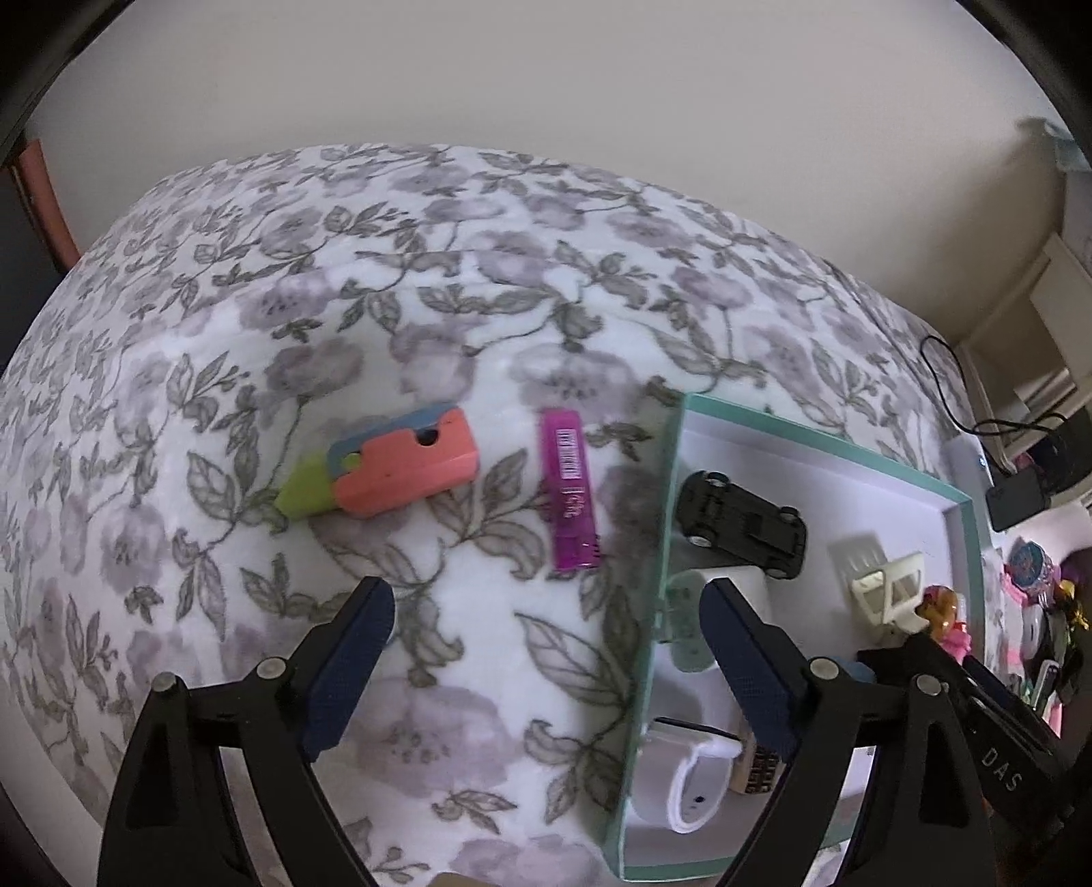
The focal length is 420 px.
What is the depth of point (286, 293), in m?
0.234
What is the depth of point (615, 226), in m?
0.308
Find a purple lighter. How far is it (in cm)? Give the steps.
Position in the image: (570, 507)
Edge pixels: (545, 493), (590, 487)
Span in pixels = sqrt((590 - 545)^2 + (493 - 487)^2) = 45 px
Actual span ≈ 2.2 cm
Depth = focal length * actual span / span in pixels = 420 * 2.2 / 45 = 20.5 cm
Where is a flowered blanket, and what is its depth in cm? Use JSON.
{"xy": [423, 322], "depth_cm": 24.0}
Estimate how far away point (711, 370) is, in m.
0.244
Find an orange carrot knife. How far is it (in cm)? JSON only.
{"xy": [396, 471], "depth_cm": 17.8}
